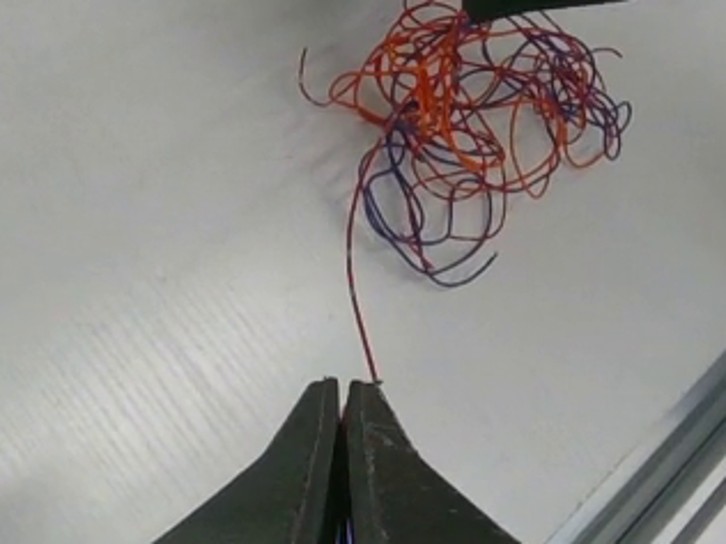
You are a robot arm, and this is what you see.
Input: Which has the larger distance to the camera, the spot at <152, 506> or the spot at <444, 297>? Answer in a sentence.
Output: My answer is the spot at <444, 297>.
Input: If I'm looking through this camera, how far away is the spot at <713, 409>? Tell me briefly.
Output: Around 50.6 centimeters.
Input: Distance of the spot at <421, 74> from the lens? Answer in a sentence.
Output: I'd estimate 45.1 centimeters.
Input: please estimate depth for the spot at <582, 485>
Tell me briefly.
Output: Estimated at 45.5 centimeters.
Input: distance between the spot at <152, 506> and the spot at <67, 304>? Tell me briefly.
Output: About 9.0 centimeters, straight-line.
Input: Find the real distance, not the image one, between the spot at <713, 409> and the spot at <421, 74>. Tell me briefly.
Output: Best guess: 24.9 centimeters.
